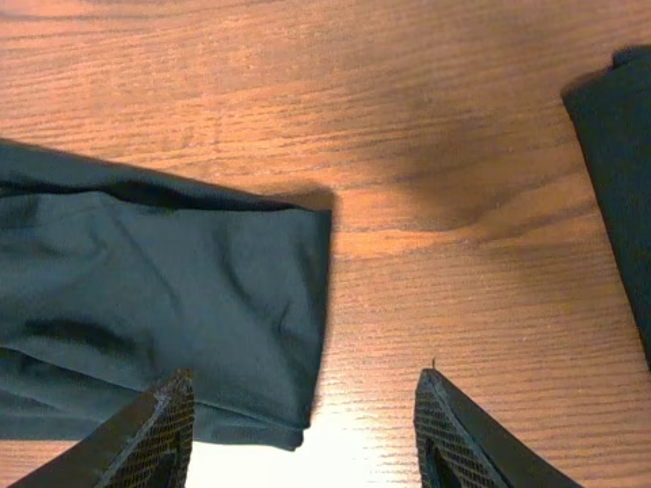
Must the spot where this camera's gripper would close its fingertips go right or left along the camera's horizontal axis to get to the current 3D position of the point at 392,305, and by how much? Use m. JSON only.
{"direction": "right", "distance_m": 0.046}

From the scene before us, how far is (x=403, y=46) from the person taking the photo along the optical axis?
0.993ft

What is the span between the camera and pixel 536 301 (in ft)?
0.882

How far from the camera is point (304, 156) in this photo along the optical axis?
29.9 cm

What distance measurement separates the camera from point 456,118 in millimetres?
291

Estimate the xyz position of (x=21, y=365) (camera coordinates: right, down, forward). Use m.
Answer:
(-0.212, 0.084, 0.294)

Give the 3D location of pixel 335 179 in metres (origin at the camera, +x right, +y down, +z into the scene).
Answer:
(0.006, -0.043, 0.294)

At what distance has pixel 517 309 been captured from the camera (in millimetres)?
269

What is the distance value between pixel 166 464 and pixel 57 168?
1.006 feet

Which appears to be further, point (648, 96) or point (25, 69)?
point (25, 69)

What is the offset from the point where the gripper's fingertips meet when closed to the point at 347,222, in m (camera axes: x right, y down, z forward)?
(0.019, -0.048, 0.193)

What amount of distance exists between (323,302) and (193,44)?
0.214 metres

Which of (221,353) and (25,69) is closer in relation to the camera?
(221,353)

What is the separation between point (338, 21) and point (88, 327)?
0.907 ft

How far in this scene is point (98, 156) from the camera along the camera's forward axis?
31.5 cm

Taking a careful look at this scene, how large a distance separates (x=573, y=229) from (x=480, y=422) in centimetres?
23.9

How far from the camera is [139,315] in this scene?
294mm

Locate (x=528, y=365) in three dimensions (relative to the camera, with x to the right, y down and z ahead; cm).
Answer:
(11.9, 7.1, 26.4)

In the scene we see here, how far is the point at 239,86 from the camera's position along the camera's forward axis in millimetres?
312

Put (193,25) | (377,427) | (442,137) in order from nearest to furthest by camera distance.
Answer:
(377,427) → (442,137) → (193,25)

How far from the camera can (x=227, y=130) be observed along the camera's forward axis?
30.7 cm

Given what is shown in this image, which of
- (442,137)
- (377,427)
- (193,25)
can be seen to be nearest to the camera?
(377,427)

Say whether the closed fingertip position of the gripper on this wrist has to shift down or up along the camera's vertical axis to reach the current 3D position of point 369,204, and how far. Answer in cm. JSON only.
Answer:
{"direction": "up", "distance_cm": 6.0}

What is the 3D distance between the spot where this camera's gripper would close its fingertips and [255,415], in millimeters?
198

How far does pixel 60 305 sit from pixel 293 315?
0.546ft

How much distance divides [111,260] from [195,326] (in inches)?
3.07
